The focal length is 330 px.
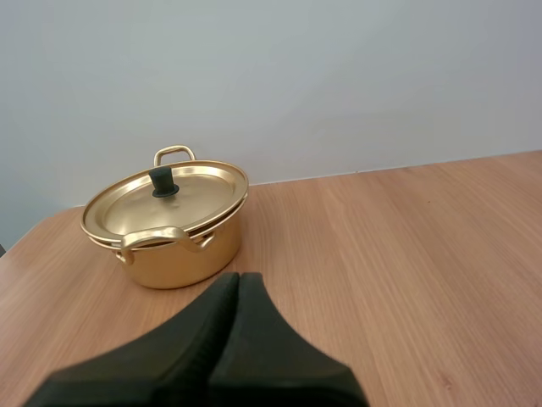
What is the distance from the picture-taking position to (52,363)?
0.27 meters

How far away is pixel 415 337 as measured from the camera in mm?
250

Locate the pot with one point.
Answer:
(174,249)

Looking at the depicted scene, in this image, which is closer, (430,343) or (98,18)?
(430,343)

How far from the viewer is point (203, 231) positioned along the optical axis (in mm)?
290

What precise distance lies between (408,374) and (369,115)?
1.105ft

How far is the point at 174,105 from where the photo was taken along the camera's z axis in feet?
1.45

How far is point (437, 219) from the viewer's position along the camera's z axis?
0.37 meters

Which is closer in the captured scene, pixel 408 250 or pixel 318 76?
pixel 408 250

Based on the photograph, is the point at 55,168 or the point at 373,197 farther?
the point at 55,168

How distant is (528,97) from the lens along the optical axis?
45.6 centimetres

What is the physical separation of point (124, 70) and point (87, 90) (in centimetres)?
5.9

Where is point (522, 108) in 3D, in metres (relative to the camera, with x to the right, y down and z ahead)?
(0.350, -0.135, 0.464)

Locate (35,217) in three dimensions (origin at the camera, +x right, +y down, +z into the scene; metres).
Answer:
(-0.385, 0.024, 0.521)

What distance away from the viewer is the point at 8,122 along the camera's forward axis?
0.44 meters

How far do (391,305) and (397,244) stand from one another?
3.30 inches

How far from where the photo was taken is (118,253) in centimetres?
29.0

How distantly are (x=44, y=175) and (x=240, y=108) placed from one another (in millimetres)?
313
